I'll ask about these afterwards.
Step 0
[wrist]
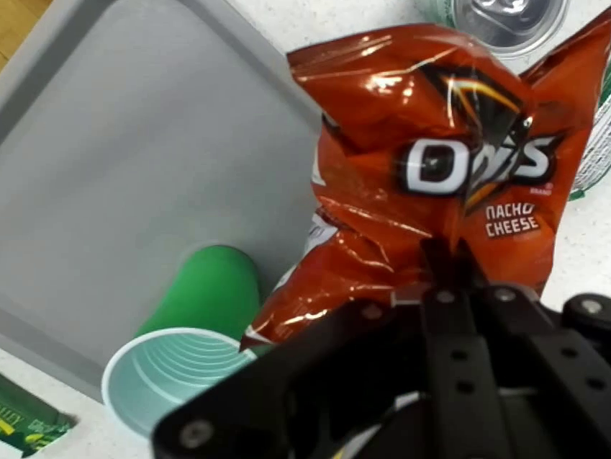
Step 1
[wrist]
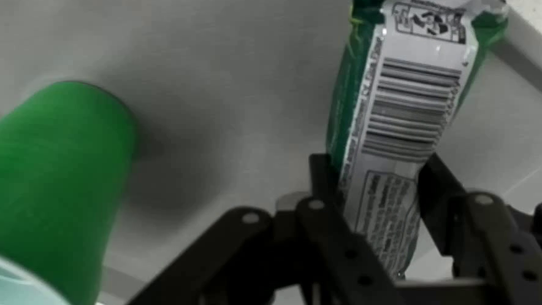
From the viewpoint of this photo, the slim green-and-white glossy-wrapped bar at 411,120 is 13.3 cm away.
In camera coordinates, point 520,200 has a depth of 26.6 cm.
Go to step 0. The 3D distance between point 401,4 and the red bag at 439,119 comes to 20.7 cm.
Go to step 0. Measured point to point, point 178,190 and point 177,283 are 6.5 cm apart.
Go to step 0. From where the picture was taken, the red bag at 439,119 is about 14.4 cm away.
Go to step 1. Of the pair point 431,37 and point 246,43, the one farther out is point 246,43.
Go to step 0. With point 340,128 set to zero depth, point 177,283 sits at 20.1 cm.
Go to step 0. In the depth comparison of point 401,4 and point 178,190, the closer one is point 401,4.
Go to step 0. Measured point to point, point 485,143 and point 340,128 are 4.3 cm apart.
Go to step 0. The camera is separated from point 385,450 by 8.2 cm.
